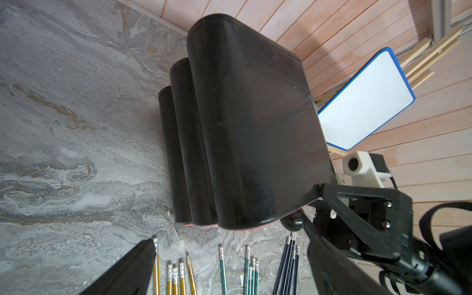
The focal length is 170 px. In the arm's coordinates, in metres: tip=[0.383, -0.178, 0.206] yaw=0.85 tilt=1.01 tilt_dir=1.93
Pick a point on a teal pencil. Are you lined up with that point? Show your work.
Teal pencil: pixel (248, 248)
Spot straight below the gripper: (151, 230)
Error right in the picture ≈ 0.185 m
Error up in the picture ≈ -0.036 m
Picture right, in the arm's axes = (cos(yaw), sin(yaw)) = (cos(0.85), sin(0.85)) = (0.660, 0.751)
Picture up, in the arm's axes = (-sin(yaw), cos(yaw)) = (-0.751, 0.660)
Move = error right * picture right + error up * picture up = 0.185 * (0.660, 0.751) + (-0.036) * (-0.751, 0.660) = (0.149, 0.115) m
Goal = tip + move = (0.383, -0.178) + (0.149, 0.115) = (0.532, -0.063) m
Distance to move = sqrt(0.149^2 + 0.115^2) = 0.188 m
Lined up (within 0.02 m)? 0.188 >= 0.02, so no
